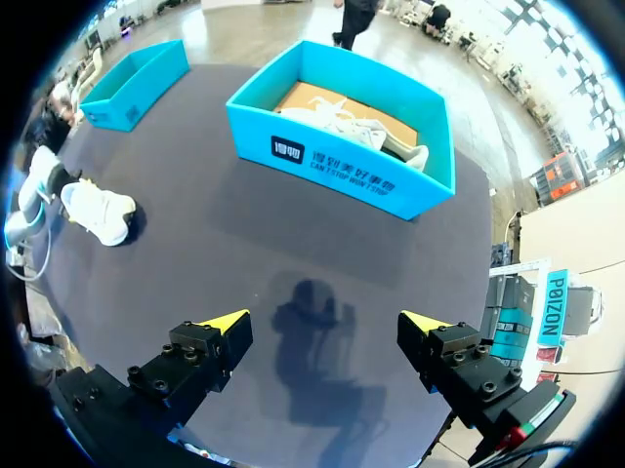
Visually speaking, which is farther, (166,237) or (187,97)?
(187,97)

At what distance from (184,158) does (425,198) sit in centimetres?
47.6

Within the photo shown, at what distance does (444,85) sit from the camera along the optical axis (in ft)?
6.51

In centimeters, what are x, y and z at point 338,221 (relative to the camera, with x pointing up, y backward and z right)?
(3.2, -36.9, 2.2)

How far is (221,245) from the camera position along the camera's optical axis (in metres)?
0.32

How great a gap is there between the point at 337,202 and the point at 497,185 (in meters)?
2.49

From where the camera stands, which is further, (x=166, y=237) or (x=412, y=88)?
(x=412, y=88)

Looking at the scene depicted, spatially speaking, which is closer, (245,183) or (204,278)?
(204,278)

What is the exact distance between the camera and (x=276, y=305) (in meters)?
0.32

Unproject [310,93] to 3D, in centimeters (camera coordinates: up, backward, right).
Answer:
(37.1, -42.3, -4.1)

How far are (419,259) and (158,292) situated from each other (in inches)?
20.11

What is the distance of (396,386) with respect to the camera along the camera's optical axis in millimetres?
321

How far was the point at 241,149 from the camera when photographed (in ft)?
1.07

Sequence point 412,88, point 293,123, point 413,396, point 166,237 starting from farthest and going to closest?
point 412,88, point 413,396, point 166,237, point 293,123

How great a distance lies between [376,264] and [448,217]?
0.23 meters

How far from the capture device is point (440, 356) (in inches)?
2.52

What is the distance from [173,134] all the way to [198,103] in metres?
0.11

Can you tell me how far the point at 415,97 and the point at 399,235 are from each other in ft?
1.13

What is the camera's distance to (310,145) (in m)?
0.28

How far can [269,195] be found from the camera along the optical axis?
1.161 feet

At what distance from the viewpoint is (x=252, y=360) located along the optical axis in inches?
11.28

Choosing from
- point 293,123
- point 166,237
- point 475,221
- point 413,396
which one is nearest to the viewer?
point 293,123

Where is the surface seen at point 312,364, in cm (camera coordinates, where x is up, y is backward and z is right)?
(-21.3, -30.5, -2.5)
